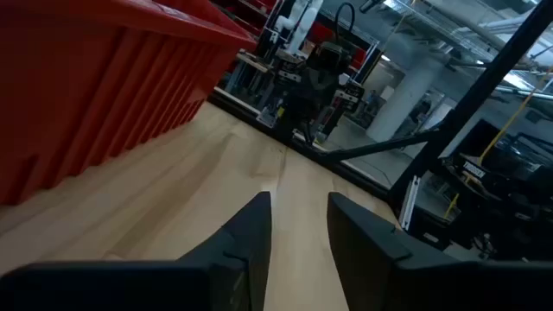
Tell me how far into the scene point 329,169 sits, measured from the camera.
About 79.1 cm.
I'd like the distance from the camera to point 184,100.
About 45.2 cm.
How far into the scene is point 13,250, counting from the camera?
About 20.8 cm.
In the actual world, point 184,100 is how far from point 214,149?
About 11.4 cm.
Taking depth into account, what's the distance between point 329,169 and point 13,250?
About 67.7 cm.
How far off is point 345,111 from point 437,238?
About 51.2 cm.
